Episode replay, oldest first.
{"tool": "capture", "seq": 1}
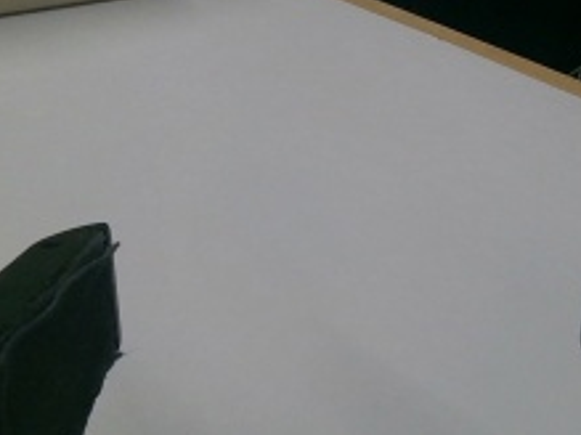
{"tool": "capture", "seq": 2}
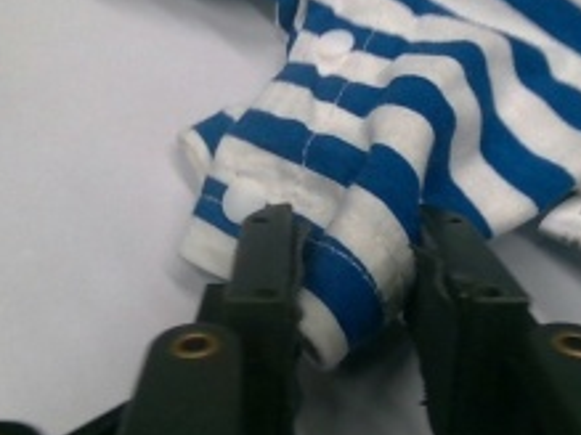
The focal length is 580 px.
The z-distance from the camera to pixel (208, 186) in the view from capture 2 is 10.2 centimetres.
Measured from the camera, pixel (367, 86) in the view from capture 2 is 10.6 centimetres away.
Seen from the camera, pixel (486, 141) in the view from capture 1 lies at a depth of 32.7 centimetres.
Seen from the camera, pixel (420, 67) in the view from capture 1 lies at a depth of 40.2 centimetres.
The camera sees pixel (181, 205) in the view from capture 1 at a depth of 23.7 centimetres.
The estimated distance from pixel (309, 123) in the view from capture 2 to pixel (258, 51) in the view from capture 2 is 5.5 centimetres.
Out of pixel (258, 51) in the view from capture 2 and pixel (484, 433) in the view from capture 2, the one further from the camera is pixel (258, 51) in the view from capture 2.
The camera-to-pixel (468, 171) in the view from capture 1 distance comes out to 29.7 centimetres.
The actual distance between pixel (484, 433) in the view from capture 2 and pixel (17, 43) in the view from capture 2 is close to 14.0 centimetres.
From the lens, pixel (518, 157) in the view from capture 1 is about 32.0 centimetres away.
